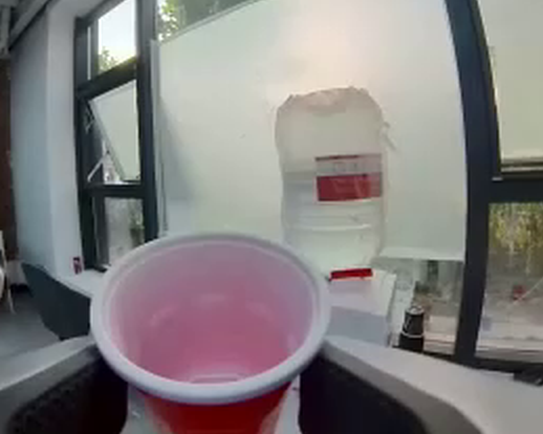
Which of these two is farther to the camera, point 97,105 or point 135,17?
point 97,105

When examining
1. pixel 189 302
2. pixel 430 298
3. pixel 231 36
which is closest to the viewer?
pixel 189 302

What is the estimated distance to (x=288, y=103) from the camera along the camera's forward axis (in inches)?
29.41

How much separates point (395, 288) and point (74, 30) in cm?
305.8

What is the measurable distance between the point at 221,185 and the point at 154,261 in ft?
5.29

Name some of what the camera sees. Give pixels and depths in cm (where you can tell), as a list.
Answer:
- cup (212, 353): 12.5 cm
- water dispenser (332, 196)

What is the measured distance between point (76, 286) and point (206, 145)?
1.52 m

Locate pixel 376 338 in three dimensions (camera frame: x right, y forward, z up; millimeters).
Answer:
(226, 664, -259)

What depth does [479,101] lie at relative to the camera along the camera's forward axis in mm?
966

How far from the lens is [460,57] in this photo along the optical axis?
96.7cm

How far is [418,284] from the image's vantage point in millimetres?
1284

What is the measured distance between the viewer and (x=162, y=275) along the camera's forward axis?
0.376 feet

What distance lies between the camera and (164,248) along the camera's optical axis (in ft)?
0.38

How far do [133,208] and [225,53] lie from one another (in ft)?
4.41

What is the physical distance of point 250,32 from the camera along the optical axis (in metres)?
1.45

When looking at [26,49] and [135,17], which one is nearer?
[135,17]

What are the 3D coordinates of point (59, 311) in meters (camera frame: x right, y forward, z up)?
(-0.870, 1.131, -0.425)

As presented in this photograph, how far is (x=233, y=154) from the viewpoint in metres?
1.63
